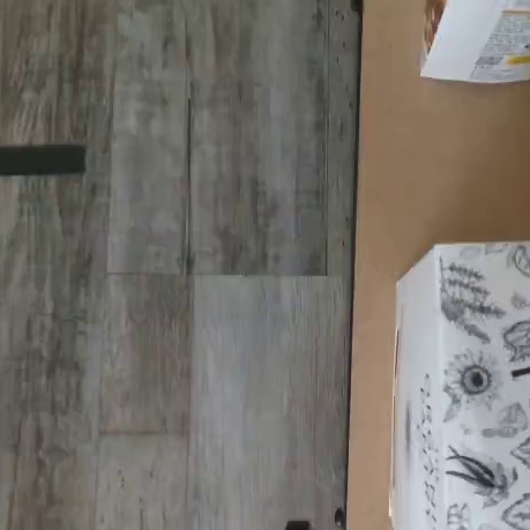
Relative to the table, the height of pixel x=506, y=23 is 3.0 inches.
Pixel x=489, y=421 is 7.2 inches above the table.
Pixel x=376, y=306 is 0.0 inches above the table.
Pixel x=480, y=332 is 7.2 inches above the table.
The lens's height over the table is 14.1 inches.
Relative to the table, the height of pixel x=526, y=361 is 7.2 inches.
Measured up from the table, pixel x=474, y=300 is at 7.1 inches.
